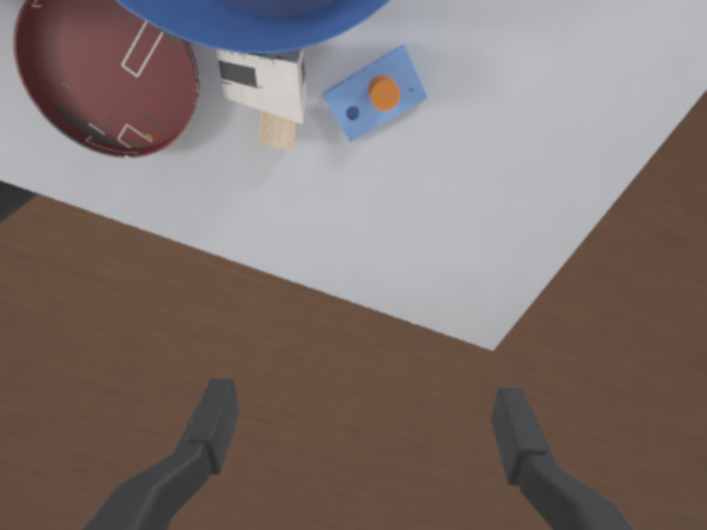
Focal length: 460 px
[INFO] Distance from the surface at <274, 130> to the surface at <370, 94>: 3.6 inches
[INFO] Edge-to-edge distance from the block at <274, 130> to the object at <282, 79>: 0.2 inches
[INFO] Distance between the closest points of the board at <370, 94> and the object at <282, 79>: 0.6 inches
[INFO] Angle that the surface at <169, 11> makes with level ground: 85 degrees
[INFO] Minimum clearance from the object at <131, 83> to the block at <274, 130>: 2.3 inches
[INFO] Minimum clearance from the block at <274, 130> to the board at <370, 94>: 1.1 inches
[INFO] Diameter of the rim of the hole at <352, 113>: 0.5 inches
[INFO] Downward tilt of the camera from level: 58 degrees
